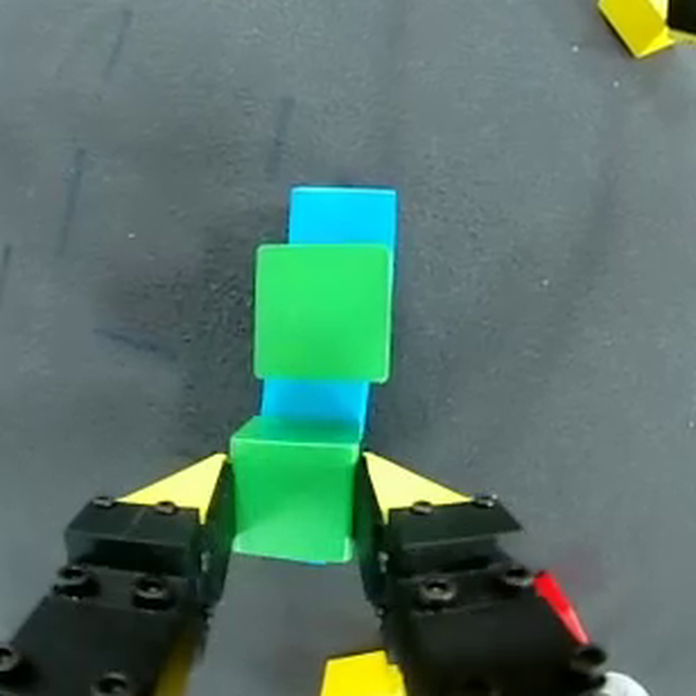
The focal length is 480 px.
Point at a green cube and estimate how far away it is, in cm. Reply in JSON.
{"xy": [324, 294], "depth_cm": 10.7}
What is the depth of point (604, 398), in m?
0.145
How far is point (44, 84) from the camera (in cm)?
19.3
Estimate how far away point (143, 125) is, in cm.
18.1
